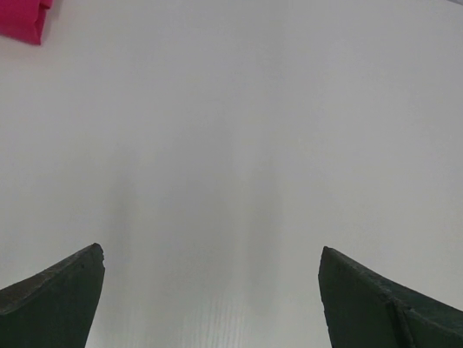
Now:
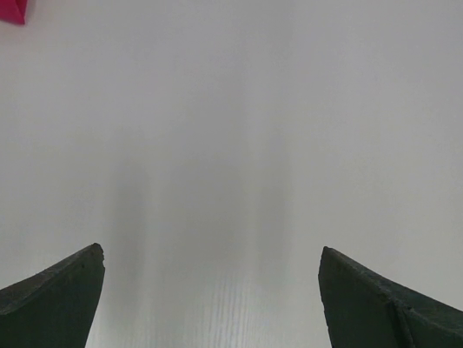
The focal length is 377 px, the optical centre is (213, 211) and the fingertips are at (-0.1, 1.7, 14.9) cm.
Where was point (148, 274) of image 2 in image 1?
[143, 279]
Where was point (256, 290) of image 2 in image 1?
[249, 296]
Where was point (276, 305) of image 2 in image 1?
[269, 312]
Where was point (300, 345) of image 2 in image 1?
out of view
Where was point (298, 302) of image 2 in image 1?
[289, 309]
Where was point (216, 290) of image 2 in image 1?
[210, 295]
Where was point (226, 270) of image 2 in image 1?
[220, 276]
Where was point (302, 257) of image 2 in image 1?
[292, 264]
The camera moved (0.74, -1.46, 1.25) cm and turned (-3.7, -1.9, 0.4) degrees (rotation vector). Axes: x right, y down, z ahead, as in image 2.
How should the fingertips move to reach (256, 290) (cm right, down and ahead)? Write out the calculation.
Same point in image 1: (249, 296)
Lens distortion: small
Without the rotation = (249, 296) rotated by (3.7, 1.9, -0.4) degrees = (262, 271)
Parallax in y = 271 − 290 = -19 px
Pixels from centre = 271 − 211 = 60 px
Depth = (focal length × move down − pixels from centre × move ahead) / parallax = (377 × (-1.46) − 60 × 1.25) / (-19) = (-550.42 − 75) / (-19) = -625.42 / (-19) = 32.9 cm
Right of the camera = (x − centre x) × depth / focal length = (256 − 213) × 32.9 / 377 = 3.8 cm
Down from the camera = (y − centre y) × depth / focal length = (290 − 211) × 32.9 / 377 = 6.9 cm
From the fingertips = (right, down, depth) − fingertips = (3.8, 6.9, 32.9) − (-0.1, 1.7, 14.9) = (3.9, 5.2, 18.0) cm
Between the fingers? no
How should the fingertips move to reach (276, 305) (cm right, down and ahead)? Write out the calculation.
Same point in image 1: (269, 312)
Lens distortion: small
Without the rotation = (269, 312) rotated by (3.7, 1.9, -0.4) degrees = (282, 286)
Parallax in y = 286 − 305 = -19 px
Pixels from centre = 286 − 211 = 75 px
Depth = (focal length × move down − pixels from centre × move ahead) / parallax = (377 × (-1.46) − 75 × 1.25) / (-19) = (-550.42 − 93.75) / (-19) = -644.17 / (-19) = 33.9 cm
Right of the camera = (x − centre x) × depth / focal length = (276 − 213) × 33.9 / 377 = 5.7 cm
Down from the camera = (y − centre y) × depth / focal length = (305 − 211) × 33.9 / 377 = 8.5 cm
From the fingertips = (right, down, depth) − fingertips = (5.7, 8.5, 33.9) − (-0.1, 1.7, 14.9) = (5.8, 6.8, 19.0) cm
Between the fingers? no
